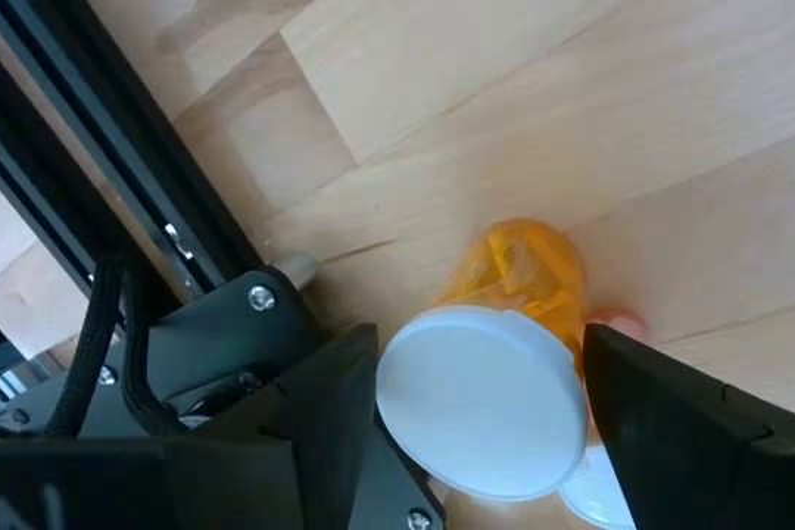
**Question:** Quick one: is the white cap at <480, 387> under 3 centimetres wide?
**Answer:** No

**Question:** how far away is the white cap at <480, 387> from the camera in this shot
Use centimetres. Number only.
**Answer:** 9

